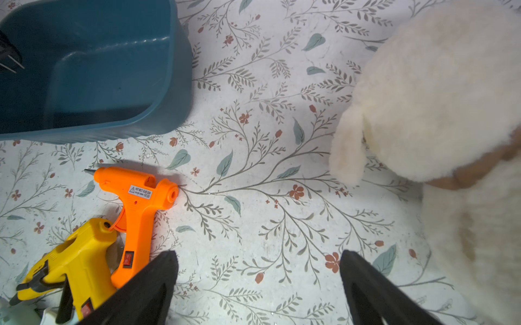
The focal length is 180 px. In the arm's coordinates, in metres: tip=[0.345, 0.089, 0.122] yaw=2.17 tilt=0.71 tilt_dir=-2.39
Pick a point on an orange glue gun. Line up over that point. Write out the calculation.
Orange glue gun: pixel (137, 194)
Where the gripper would land: (273, 233)
Offset right in the picture ≈ -0.152 m
Offset up in the picture ≈ 0.040 m
Picture right, in the arm's axes = (cos(yaw), sin(yaw)) = (cos(2.17), sin(2.17)) = (-0.564, 0.826)
Picture up, in the arm's axes = (-sin(yaw), cos(yaw)) = (-0.826, -0.564)
Move = offset right × picture right + offset up × picture up = -0.152 × (-0.564, 0.826) + 0.040 × (-0.826, -0.564) = (0.053, -0.148) m
New position = tip + move = (0.345, 0.089) + (0.053, -0.148) = (0.398, -0.059) m
Length of the move = √(0.053² + (-0.148)²) = 0.157 m
Lined up to begin with (within 0.02 m)? 0.157 ≥ 0.02, so no
